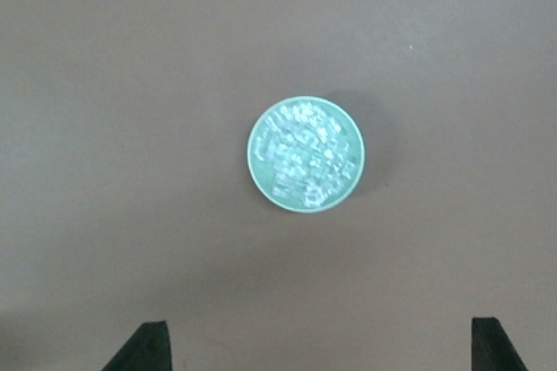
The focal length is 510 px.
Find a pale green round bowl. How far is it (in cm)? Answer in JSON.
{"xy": [304, 144], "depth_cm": 60.8}
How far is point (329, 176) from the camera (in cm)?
61.0
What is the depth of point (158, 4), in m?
0.618
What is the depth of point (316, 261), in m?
0.654
